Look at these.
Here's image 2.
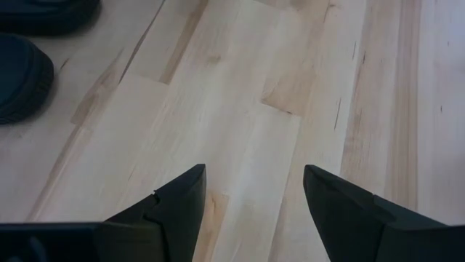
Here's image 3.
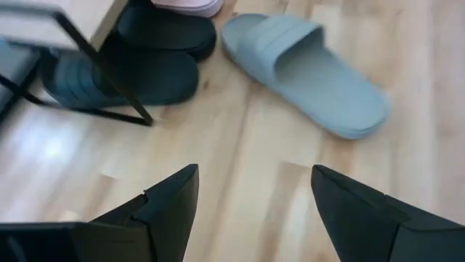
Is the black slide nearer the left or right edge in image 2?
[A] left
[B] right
A

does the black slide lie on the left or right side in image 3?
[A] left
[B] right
A

